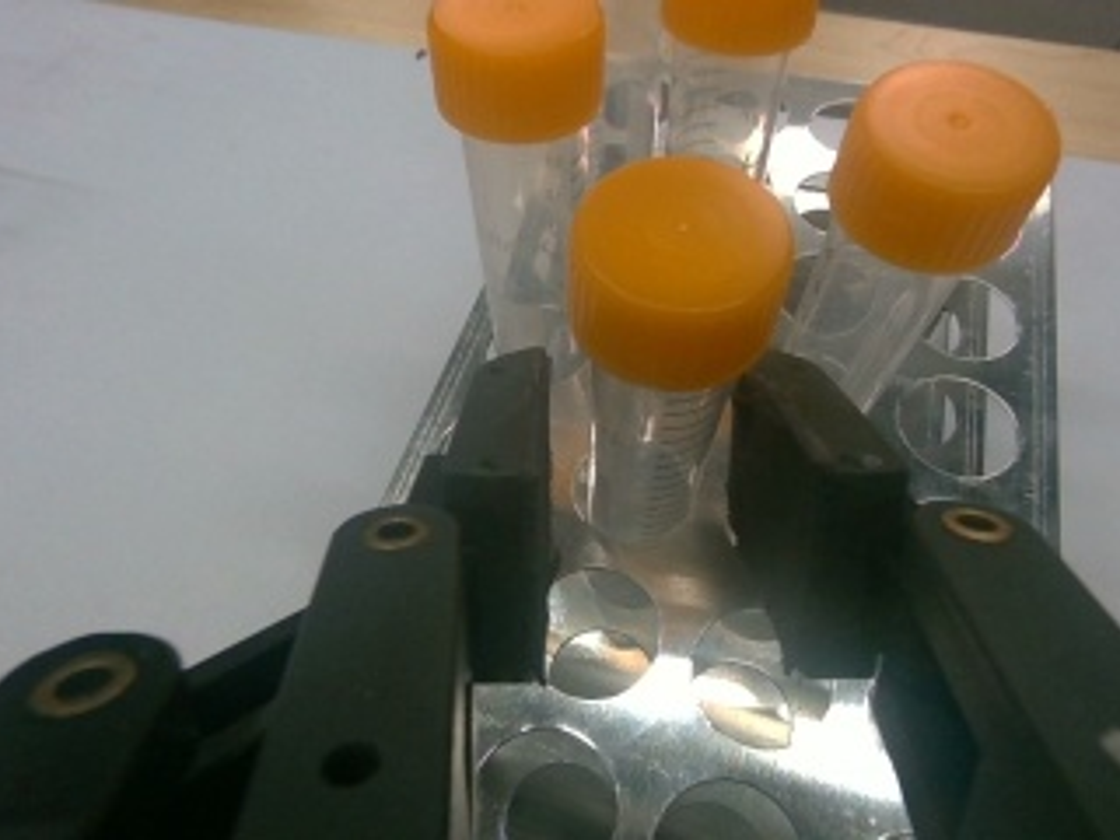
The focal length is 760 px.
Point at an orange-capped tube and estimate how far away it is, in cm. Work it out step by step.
Pixel: (950, 145)
Edge pixels: (829, 181), (981, 268)
Size in pixels = √((981 − 829)² + (268 − 181)²) = 175 px
Actual size ≈ 1.8 cm
Depth = focal length × actual size / size in pixels = 760 × 1.8 / 175 = 7.8 cm
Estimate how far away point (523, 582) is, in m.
0.075
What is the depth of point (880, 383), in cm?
9.8
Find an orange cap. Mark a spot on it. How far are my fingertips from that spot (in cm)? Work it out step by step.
Where the fingertips would meet: at (647, 464), depth ≈ 11.2 cm
Orange cap: at (512, 47), depth ≈ 8.4 cm
Ahead = object depth − fingertip depth = 8.4 − 11.2 = -2.8 cm
Right of the fingertips ≈ -1.7 cm
Down from the fingertips ≈ -4.8 cm
Total distance = √(ahead² + right² + down²) = √((-2.8)² + (-1.7)² + (-4.8)²) = 5.8 cm
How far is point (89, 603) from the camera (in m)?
0.190
